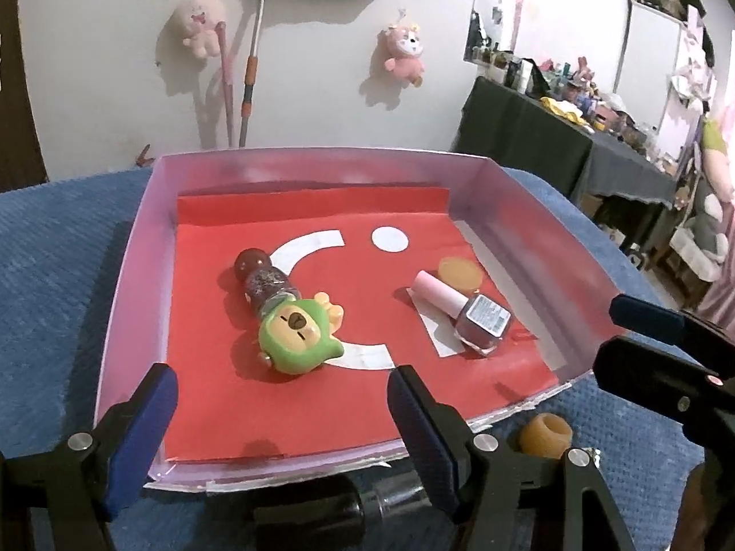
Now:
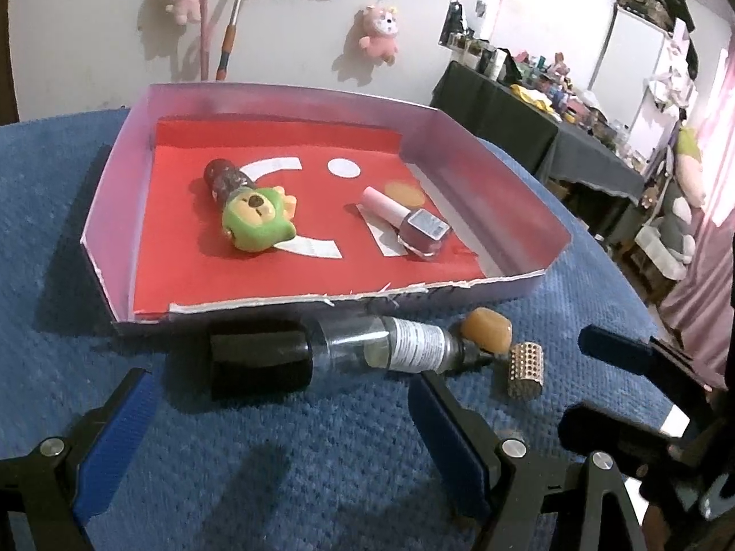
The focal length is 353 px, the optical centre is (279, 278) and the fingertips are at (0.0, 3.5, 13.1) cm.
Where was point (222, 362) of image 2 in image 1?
[266, 525]
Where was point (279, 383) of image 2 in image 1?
[329, 542]
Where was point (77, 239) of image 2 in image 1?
[96, 358]
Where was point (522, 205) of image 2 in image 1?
[574, 259]
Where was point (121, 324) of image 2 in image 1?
[152, 487]
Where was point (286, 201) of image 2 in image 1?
[331, 314]
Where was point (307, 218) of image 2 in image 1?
[354, 317]
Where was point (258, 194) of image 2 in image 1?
[299, 310]
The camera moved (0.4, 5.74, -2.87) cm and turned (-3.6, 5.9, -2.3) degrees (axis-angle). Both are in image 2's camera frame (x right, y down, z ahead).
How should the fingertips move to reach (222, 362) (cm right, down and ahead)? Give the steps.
Match in image 1: (266, 525)
Lens distortion: too large to triangulate
Depth ≈ 14.0 cm
Right of the camera ≈ -2.3 cm
Down from the camera ≈ 3.5 cm
Offset = (right, down, depth) − fingertips = (-2.3, 3.5, 14.0) − (0.0, 3.5, 13.1) = (-2.3, 0.0, 0.9) cm
Would closing now pinch that exact spot? maybe
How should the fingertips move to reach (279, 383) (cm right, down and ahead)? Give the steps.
Match in image 1: (329, 542)
Lens distortion: too large to triangulate
Depth ≈ 14.7 cm
Right of the camera = (x − centre x) × depth ÷ focal length = (279 − 279) × 14.7 ÷ 353 = 0.0 cm
Down from the camera = (y − centre y) × depth ÷ focal length = (383 − 278) × 14.7 ÷ 353 = 4.4 cm
Offset = (right, down, depth) − fingertips = (0.0, 4.4, 14.7) − (0.0, 3.5, 13.1) = (0.0, 0.9, 1.6) cm
Would closing now pinch that exact spot? maybe
